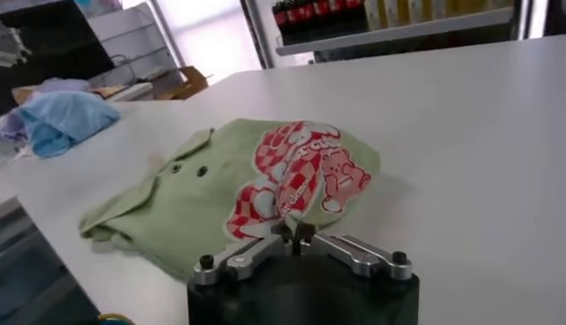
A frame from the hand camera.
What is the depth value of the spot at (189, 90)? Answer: It's roughly 2.740 meters from the lens.
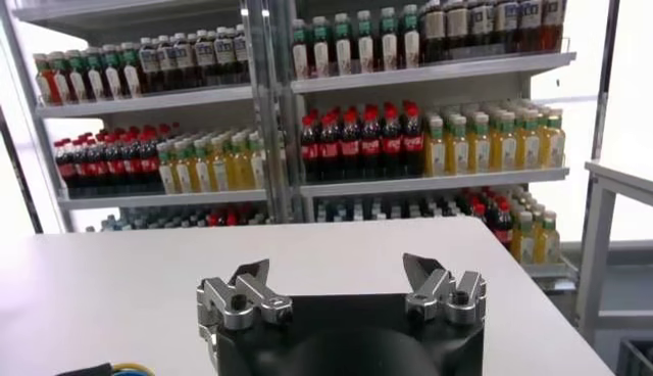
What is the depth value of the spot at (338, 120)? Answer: It's roughly 1.181 meters from the lens.
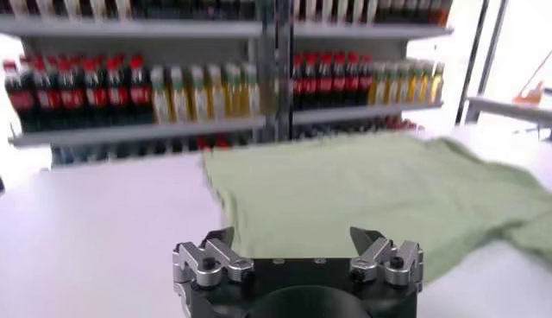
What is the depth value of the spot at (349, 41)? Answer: It's roughly 1.233 meters from the lens.
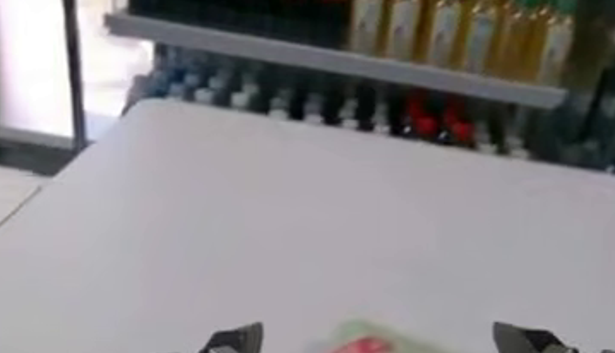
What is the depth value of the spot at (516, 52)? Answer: It's roughly 1.061 meters from the lens.
